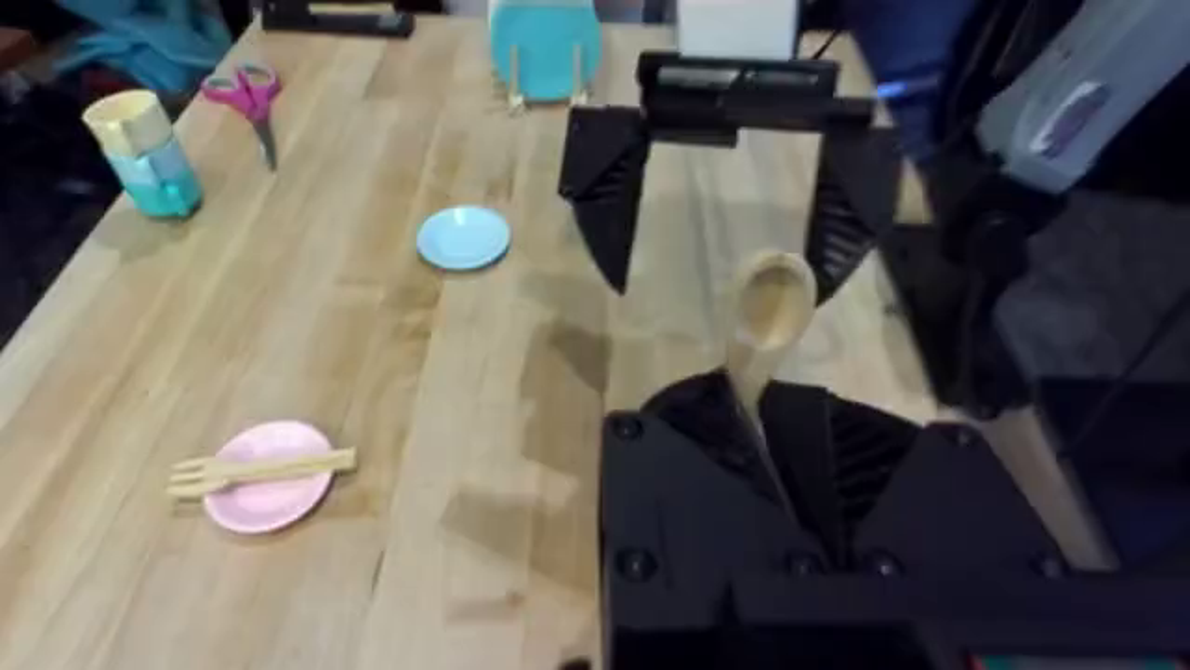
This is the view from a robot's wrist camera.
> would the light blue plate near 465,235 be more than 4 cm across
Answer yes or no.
Yes.
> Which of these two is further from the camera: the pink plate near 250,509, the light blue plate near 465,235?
That would be the light blue plate.
